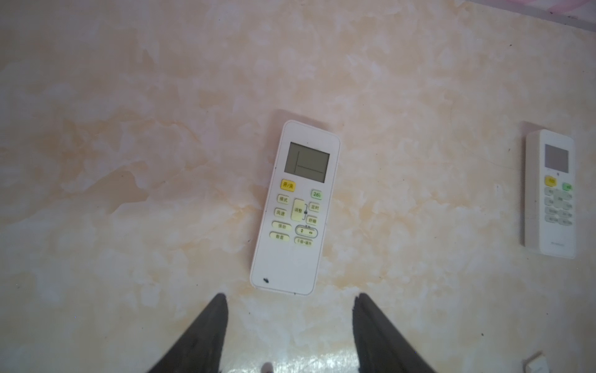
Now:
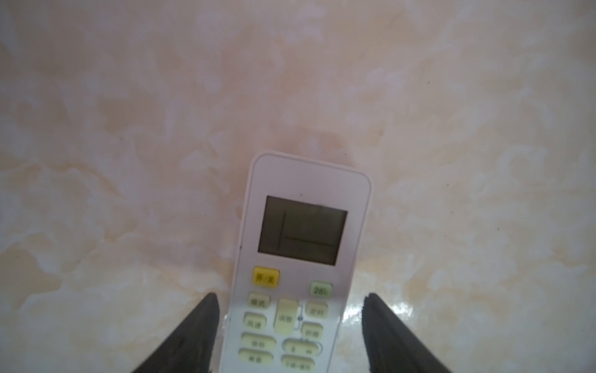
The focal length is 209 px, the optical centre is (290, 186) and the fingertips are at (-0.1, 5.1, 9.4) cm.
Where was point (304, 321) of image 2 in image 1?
[307, 214]
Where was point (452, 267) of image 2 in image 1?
[383, 200]
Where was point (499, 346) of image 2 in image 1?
[414, 251]
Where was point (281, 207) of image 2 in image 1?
[297, 149]
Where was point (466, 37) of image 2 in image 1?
[378, 87]
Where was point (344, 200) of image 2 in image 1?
[328, 148]
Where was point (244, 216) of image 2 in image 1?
[278, 151]
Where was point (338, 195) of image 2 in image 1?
[325, 145]
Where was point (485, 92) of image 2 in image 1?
[388, 112]
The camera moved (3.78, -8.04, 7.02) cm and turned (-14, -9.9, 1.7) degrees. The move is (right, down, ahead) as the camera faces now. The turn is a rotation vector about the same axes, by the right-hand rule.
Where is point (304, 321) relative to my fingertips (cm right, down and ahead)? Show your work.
Match in image 1: (307, 214)
Lens distortion: small
Without the rotation = (307, 214) rotated by (14, 9.9, -1.7) degrees = (344, 162)
Shift in y = 162 - 321 = -159 px
Pixels from centre = 162 - 186 = -24 px
Depth = (focal length · move down - pixels from centre · move ahead) / shift = (209 · (-8.04) - (-24) · 7.02) / (-159) = (-1680.36 - (-168.48)) / (-159) = -1511.88 / (-159) = 9.5 cm
Right of the camera ≈ 0.7 cm
Down from the camera ≈ 5.7 cm
From the fingertips = (right, down, depth) - fingertips = (0.7, 5.7, 9.5) - (-0.1, 5.1, 9.4) = (0.8, 0.6, 0.1) cm
If I closed now, would that point be between the fingertips? yes
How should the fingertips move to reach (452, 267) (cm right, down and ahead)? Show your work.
Match in image 1: (383, 200)
Lens distortion: small
Without the rotation = (383, 200) rotated by (14, 9.9, -1.7) degrees = (432, 143)
Shift in y = 143 - 267 = -124 px
Pixels from centre = 143 - 186 = -43 px
Depth = (focal length · move down - pixels from centre · move ahead) / shift = (209 · (-8.04) - (-43) · 7.02) / (-124) = (-1680.36 - (-301.86)) / (-124) = -1378.5 / (-124) = 11.1 cm
Right of the camera ≈ 8.7 cm
Down from the camera ≈ 4.1 cm
From the fingertips = (right, down, depth) - fingertips = (8.7, 4.1, 11.1) - (-0.1, 5.1, 9.4) = (8.8, -1.0, 1.7) cm
If I closed now, would that point be between the fingertips? no
